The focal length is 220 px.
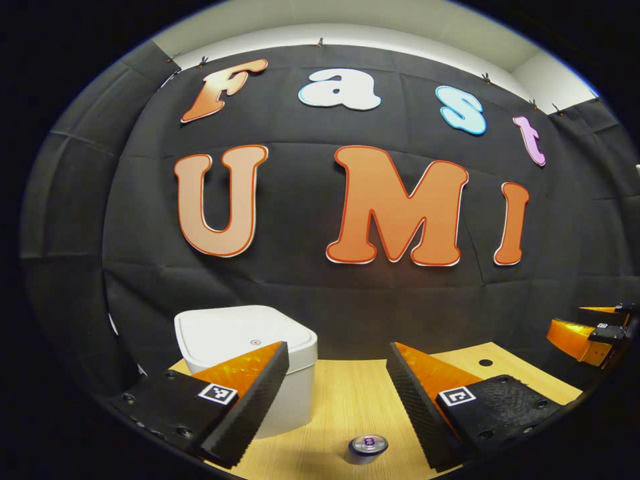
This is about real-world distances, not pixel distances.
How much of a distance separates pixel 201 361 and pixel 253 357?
0.602 feet

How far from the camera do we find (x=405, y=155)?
1.712 feet

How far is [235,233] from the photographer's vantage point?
569 mm

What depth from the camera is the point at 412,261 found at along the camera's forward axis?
1.843ft

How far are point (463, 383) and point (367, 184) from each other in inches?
20.65

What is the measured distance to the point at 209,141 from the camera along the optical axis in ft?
1.83

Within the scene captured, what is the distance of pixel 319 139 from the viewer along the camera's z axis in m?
0.53

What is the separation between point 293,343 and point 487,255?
2.189 ft

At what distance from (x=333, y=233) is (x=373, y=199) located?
145 millimetres

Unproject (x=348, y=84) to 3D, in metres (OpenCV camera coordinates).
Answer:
(0.078, -0.587, 0.523)

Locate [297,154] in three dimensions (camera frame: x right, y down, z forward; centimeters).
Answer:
(-6.4, -26.3, 53.5)

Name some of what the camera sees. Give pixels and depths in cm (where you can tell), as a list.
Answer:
- white desktop bin [295, 397]: 28.7 cm
- wooden table [351, 400]: 42.7 cm
- pop can [368, 446]

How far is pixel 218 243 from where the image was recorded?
0.58m

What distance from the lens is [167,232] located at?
586 millimetres

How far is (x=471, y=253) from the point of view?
1.820ft
